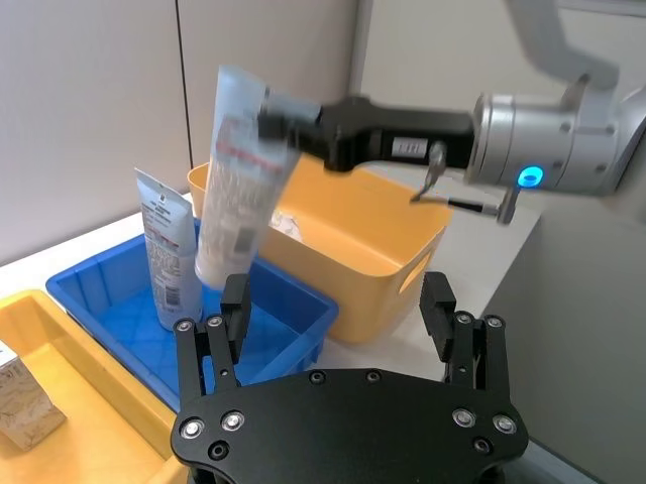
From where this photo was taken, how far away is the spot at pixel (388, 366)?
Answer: Approximately 0.445 m
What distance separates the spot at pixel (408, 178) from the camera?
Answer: Approximately 0.867 m
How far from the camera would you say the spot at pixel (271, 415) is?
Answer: Approximately 0.114 m
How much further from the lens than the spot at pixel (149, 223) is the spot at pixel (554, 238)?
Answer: Approximately 0.466 m
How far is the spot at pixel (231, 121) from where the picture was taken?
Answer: Approximately 0.263 m
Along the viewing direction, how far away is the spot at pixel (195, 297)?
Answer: Approximately 0.426 m
